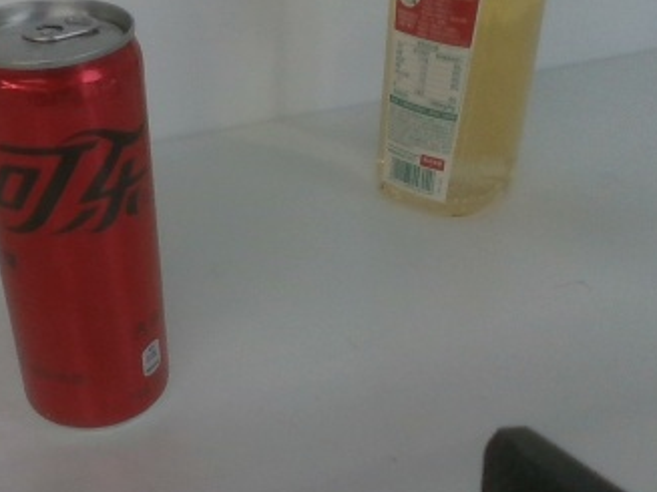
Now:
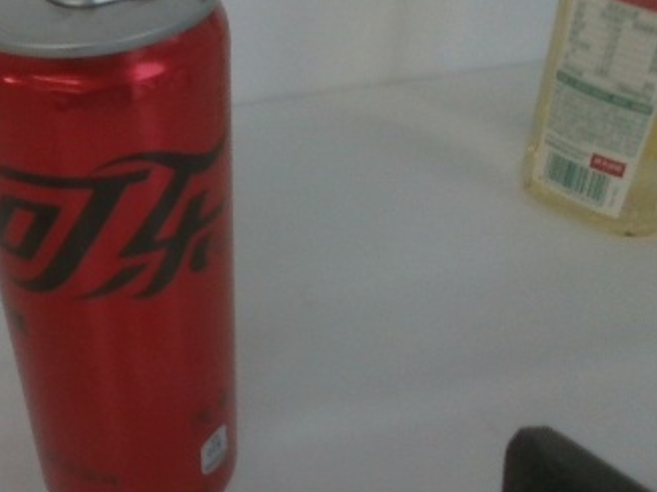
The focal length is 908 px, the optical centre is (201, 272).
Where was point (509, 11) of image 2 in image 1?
[367, 58]
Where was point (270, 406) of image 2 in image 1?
[192, 346]
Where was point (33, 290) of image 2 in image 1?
[21, 232]
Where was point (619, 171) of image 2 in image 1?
[441, 166]
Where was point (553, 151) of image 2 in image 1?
[394, 156]
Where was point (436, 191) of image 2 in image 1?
[318, 196]
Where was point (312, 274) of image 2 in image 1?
[222, 258]
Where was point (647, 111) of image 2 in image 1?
[454, 118]
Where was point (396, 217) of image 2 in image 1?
[286, 216]
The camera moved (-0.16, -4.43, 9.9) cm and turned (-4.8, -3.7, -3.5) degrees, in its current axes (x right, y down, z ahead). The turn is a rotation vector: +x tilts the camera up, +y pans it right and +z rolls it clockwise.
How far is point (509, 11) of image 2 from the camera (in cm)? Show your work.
Match in image 1: (367, 58)
Lens distortion: small
Without the rotation = (367, 58) rotated by (4.8, 3.7, 3.5) degrees = (449, -15)
Disparity in x = 449 − 509 = -60 px
Pixels from centre = 449 − 201 = 248 px
Depth = (focal length × move right − pixels from centre × move ahead) / disparity = (908 × (-0.16) − 248 × 9.9) / (-60) = (-145.28 − 2455.2) / (-60) = -2600.48 / (-60) = 43.3 cm
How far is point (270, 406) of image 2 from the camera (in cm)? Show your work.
Match in image 1: (192, 346)
Lens distortion: small
Without the rotation = (192, 346) rotated by (4.8, 3.7, 3.5) degrees = (248, 271)
Disparity in y = 271 − 406 = -135 px
Pixels from centre = 271 − 272 = -1 px
Depth = (focal length × move down − pixels from centre × move ahead) / disparity = (908 × (-4.43) − (-1) × 9.9) / (-135) = (-4022.44 − (-9.9)) / (-135) = -4012.54 / (-135) = 29.7 cm
